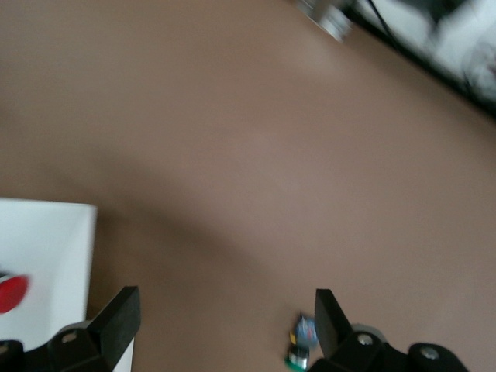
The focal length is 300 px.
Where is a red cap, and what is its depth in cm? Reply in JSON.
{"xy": [12, 293], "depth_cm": 35.3}
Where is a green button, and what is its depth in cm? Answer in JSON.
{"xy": [302, 346], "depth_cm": 44.2}
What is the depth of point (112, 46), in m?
0.469
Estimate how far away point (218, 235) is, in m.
0.468
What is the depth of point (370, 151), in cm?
47.7
